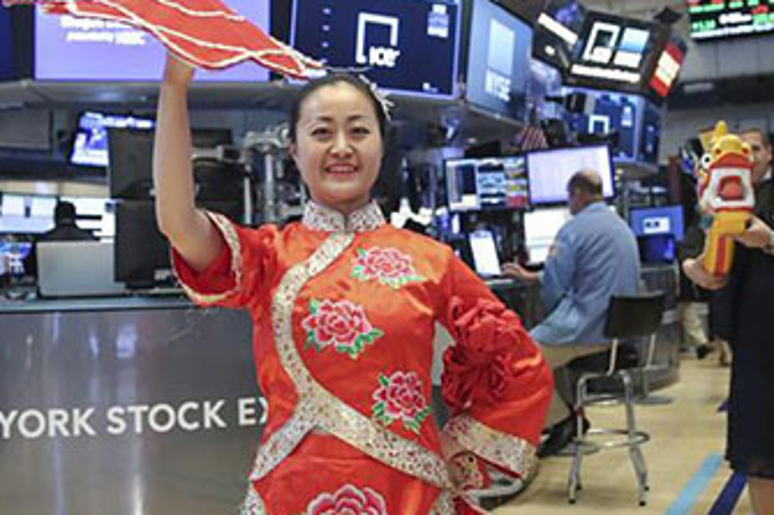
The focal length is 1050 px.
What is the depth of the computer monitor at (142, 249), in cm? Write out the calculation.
Edges: (139, 199), (142, 288)
Physical size: about 37.3 cm
Size in pixels = sqrt((142 - 139)^2 + (288 - 199)^2) = 89 px
Depth = focal length * physical size / size in pixels = 1050 * 37.3 / 89 = 440.1 cm
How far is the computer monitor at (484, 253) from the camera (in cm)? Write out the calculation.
Edges: (479, 230), (489, 276)
Physical size: about 37.6 cm
Size in pixels = sqrt((489 - 479)^2 + (276 - 230)^2) = 47 px
Depth = focal length * physical size / size in pixels = 1050 * 37.6 / 47 = 840.0 cm
